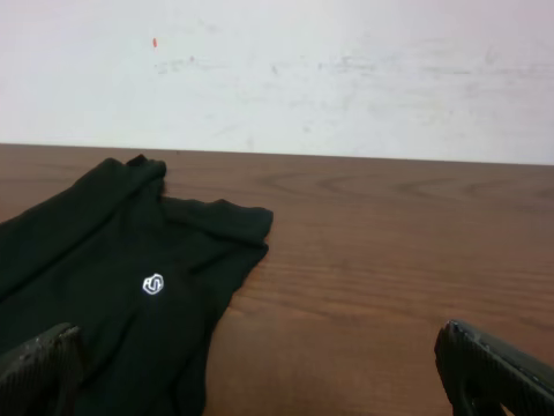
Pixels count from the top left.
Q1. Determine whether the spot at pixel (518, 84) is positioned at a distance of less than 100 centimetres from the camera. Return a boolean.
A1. true

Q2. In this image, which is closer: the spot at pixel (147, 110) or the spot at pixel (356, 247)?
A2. the spot at pixel (356, 247)

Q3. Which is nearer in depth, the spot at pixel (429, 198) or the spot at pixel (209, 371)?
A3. the spot at pixel (209, 371)

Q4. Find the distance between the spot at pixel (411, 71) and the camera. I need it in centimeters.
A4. 55.4 centimetres

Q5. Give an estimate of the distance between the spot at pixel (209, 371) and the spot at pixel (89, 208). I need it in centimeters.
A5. 25.7 centimetres

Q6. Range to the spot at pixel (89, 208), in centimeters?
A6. 42.6 centimetres

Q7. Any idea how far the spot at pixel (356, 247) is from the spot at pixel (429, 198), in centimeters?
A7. 16.8 centimetres

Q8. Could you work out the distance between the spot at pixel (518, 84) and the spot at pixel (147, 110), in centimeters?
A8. 56.6 centimetres

